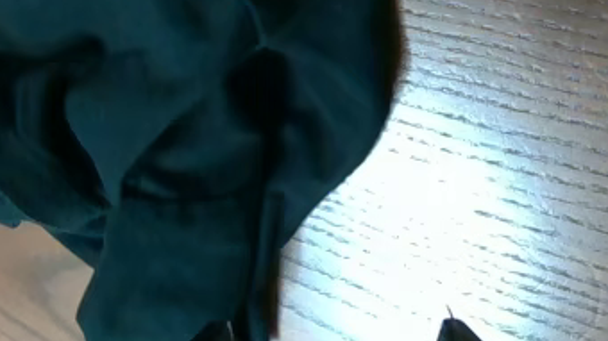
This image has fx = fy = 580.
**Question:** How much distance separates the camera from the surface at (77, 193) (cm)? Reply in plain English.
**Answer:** Around 20.1 cm.

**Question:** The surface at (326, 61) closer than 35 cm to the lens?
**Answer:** Yes

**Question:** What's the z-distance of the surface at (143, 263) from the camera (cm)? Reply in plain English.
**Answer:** Looks like 19.2 cm.

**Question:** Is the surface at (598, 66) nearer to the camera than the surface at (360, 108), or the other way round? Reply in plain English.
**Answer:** The surface at (598, 66) is closest.

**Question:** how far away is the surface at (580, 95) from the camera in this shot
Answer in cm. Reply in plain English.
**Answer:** Close to 14.1 cm.

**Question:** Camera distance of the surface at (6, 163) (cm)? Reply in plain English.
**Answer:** I'd say 20.1 cm.

